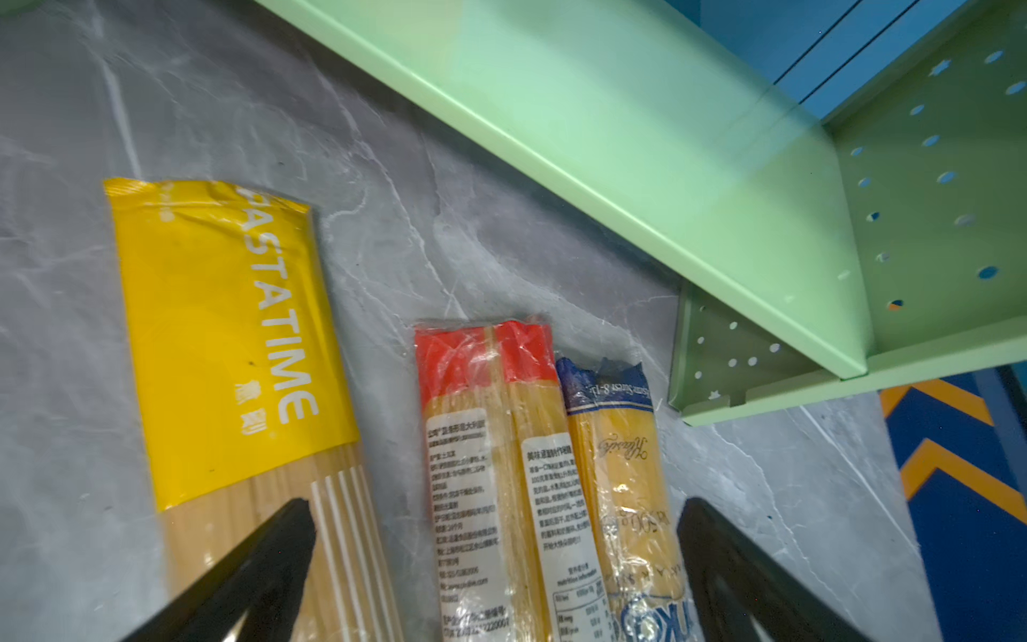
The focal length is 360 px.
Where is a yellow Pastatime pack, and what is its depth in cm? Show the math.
Position in the image: (240, 382)
Edges: (206, 181), (258, 474)
Size in pixels = √((258 − 206)² + (474 − 181)²) = 298 px
True size ≈ 14.2 cm
Distance from the camera = focal length × true size / size in pixels = 360 × 14.2 / 298 = 17.2 cm
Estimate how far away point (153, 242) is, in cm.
16.9
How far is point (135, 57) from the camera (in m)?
0.231
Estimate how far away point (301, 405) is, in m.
0.165
